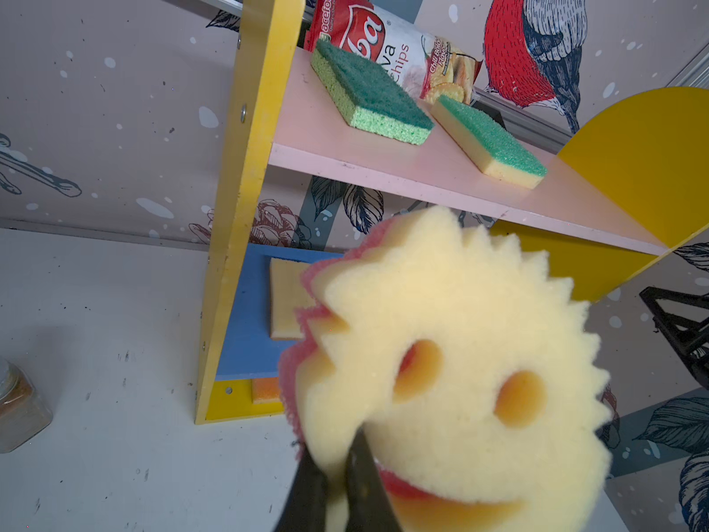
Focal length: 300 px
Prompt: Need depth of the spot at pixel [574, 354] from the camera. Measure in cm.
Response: It's about 10.0 cm away.

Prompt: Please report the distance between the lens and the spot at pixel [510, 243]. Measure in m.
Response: Roughly 0.093 m from the viewpoint.

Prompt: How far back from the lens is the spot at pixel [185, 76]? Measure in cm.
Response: I'd say 42.3 cm.

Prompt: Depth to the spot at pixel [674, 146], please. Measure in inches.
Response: Estimated at 15.5 in.

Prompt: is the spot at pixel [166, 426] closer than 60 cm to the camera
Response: yes

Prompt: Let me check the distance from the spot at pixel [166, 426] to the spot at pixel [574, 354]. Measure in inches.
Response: Best guess: 18.5 in.

